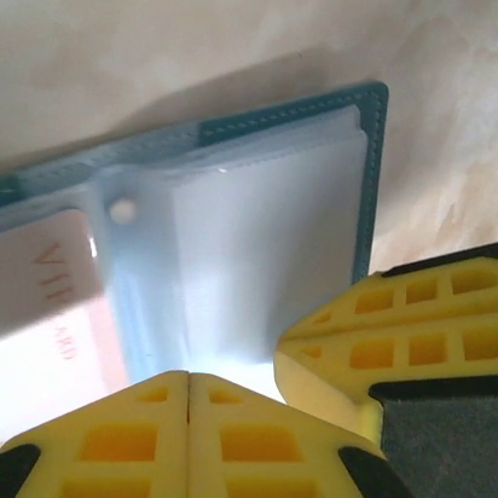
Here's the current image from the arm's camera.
1. Give me the in-plane correction for aiming the gripper at the pale credit card seen at 12,290. Use centimetres.
3.6 centimeters left, then 1.6 centimeters up
2. how far is the pale credit card seen at 12,290 in front of gripper along the direction its pointing
Use centimetres.
1.2 centimeters
